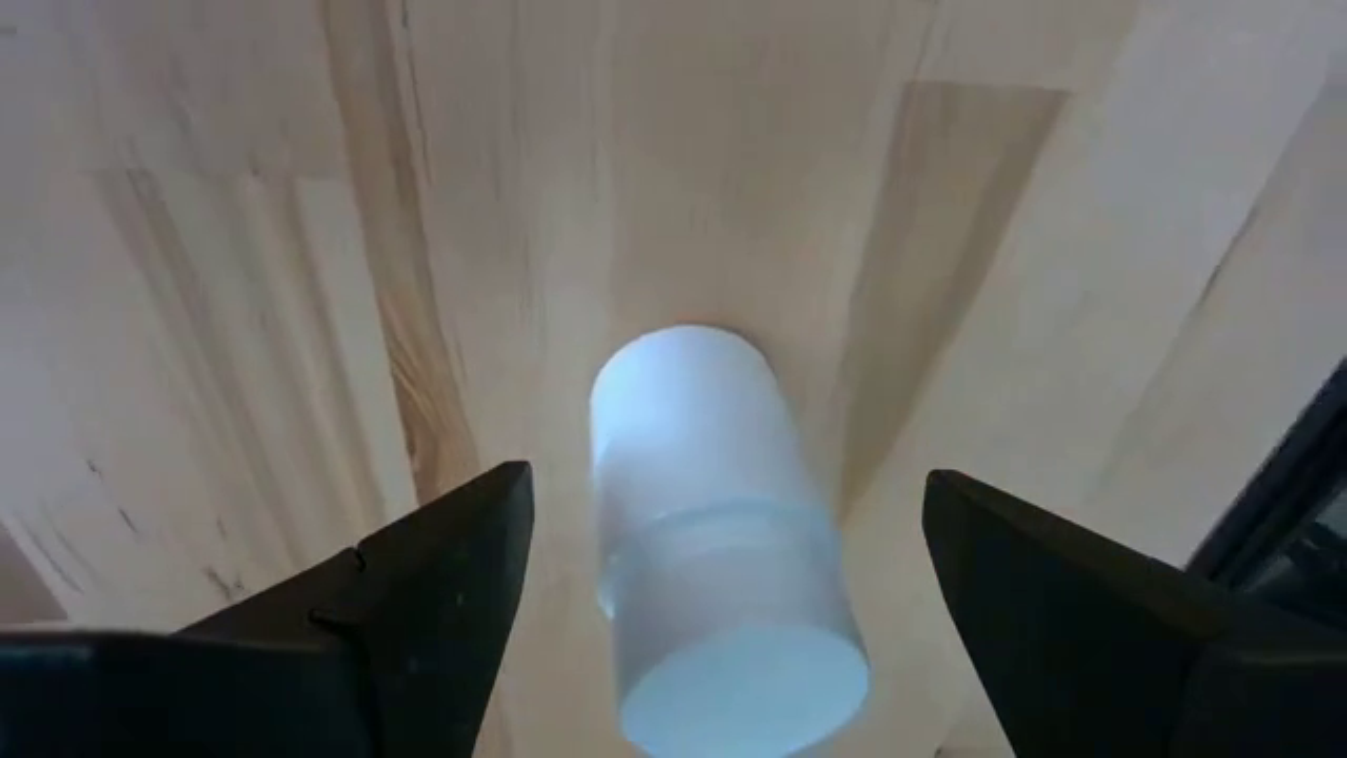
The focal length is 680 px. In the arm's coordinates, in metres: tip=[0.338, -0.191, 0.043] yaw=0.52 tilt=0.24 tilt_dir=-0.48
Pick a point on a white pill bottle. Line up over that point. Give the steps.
White pill bottle: pixel (716, 525)
Where the gripper would land: (741, 503)
Offset right in the image ≈ -0.004 m
Offset up in the image ≈ 0.000 m
Image right, in the arm's axes = (cos(yaw), sin(yaw)) = (cos(0.52), sin(0.52)) = (0.868, 0.497)
Image up, in the arm's axes = (-sin(yaw), cos(yaw)) = (-0.497, 0.868)
Move = offset right · image right + offset up · image up = -0.004 · (0.868, 0.497) + 0.000 · (-0.497, 0.868) = (-0.003, -0.002) m
Target = tip + move = (0.338, -0.191) + (-0.003, -0.002) = (0.335, -0.193) m
Length of the move = √((-0.003)² + (-0.002)²) = 0.004 m
Lined up already (within 0.02 m)? 0.004 < 0.02, so yes
